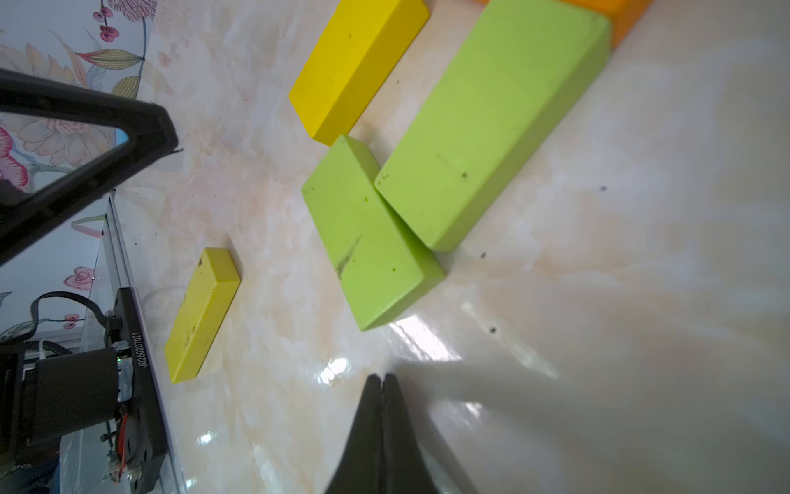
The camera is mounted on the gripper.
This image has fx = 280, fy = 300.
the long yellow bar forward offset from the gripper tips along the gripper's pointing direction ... 6.6 cm
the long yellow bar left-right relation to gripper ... left
